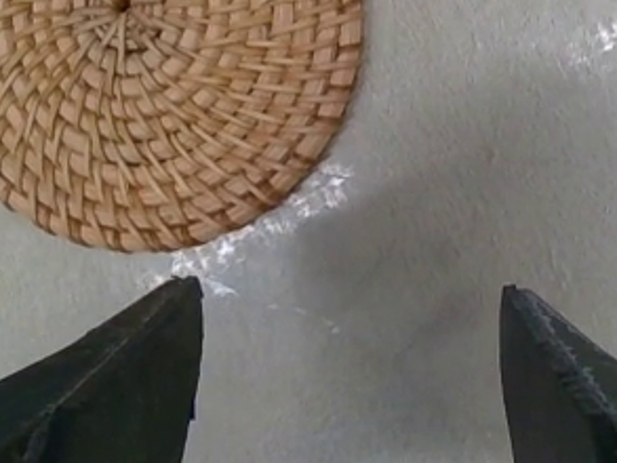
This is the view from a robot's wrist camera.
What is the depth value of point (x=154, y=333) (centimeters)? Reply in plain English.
From the lens, point (x=154, y=333) is about 12.0 cm away.
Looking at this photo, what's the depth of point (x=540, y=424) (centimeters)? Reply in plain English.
From the viewpoint of this photo, point (x=540, y=424) is 10.9 cm away.
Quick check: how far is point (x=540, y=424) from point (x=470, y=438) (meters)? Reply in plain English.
From point (x=540, y=424) to point (x=470, y=438) it is 0.077 m.
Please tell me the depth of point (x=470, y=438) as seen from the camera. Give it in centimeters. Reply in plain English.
The distance between the lens and point (x=470, y=438) is 18.3 cm.
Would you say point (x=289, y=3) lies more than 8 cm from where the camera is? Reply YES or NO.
YES
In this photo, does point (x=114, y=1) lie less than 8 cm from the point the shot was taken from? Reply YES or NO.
NO
